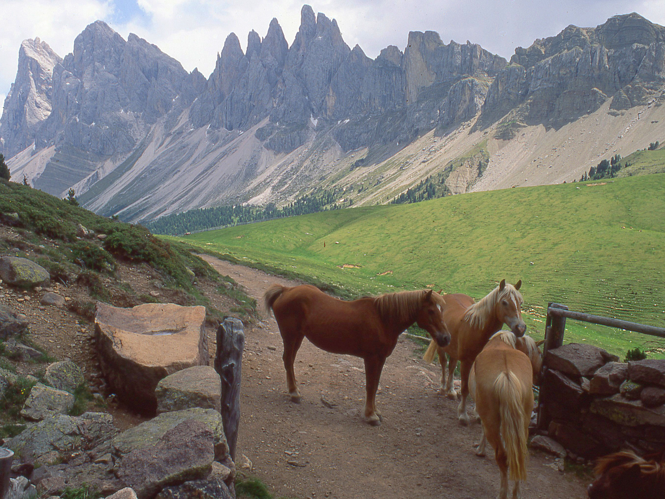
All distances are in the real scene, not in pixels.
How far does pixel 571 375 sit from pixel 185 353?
8363 millimetres

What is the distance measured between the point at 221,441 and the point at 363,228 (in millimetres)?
71717

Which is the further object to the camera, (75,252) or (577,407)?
(75,252)

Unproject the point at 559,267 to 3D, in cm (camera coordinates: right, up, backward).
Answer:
(2709, -220, -4615)

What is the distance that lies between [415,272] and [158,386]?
155ft

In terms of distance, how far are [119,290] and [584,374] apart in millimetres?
13205

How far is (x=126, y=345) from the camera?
8.49m

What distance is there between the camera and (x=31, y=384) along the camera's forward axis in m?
7.09

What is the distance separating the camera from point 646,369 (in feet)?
23.3

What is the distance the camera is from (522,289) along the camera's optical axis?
44357 mm

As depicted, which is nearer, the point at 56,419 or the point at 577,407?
the point at 56,419

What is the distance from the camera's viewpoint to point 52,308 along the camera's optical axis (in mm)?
10287

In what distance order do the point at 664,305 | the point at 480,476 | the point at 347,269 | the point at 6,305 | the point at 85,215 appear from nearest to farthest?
the point at 480,476, the point at 6,305, the point at 85,215, the point at 664,305, the point at 347,269

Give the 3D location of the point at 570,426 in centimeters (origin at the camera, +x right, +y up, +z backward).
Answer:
(515, -382, -834)

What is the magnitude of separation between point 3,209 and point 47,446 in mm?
12691

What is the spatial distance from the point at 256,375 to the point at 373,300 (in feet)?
15.1

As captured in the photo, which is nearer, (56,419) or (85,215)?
(56,419)

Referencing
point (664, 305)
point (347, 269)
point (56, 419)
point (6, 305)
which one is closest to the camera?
point (56, 419)

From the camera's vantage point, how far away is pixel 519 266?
48581 mm

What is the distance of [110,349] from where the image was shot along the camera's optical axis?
27.5 ft

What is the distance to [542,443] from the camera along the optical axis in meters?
8.58

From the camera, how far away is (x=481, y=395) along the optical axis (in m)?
6.95

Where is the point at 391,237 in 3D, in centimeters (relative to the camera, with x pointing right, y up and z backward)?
(1021, 201, -6715)
